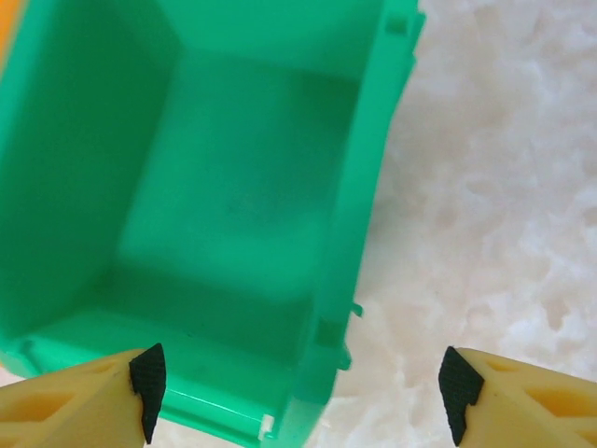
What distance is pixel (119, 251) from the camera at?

18.2 centimeters

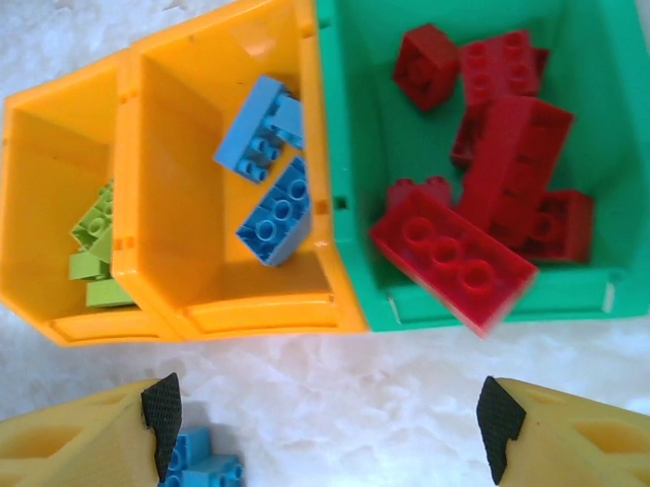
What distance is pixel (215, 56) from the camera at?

23.9 centimeters

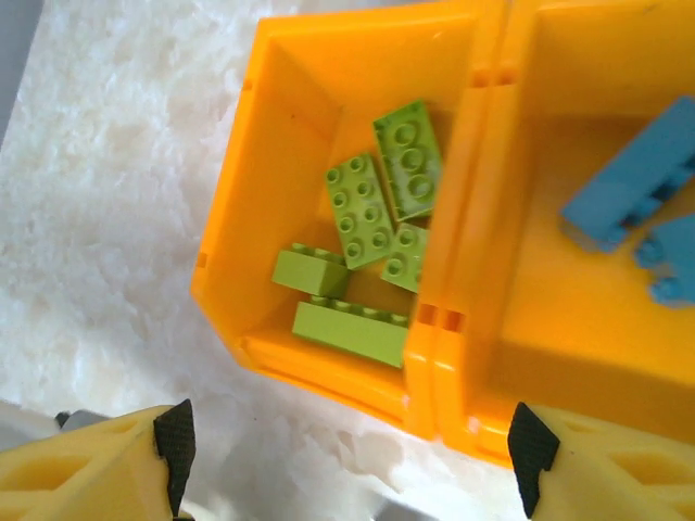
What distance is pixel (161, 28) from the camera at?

37.7 centimeters

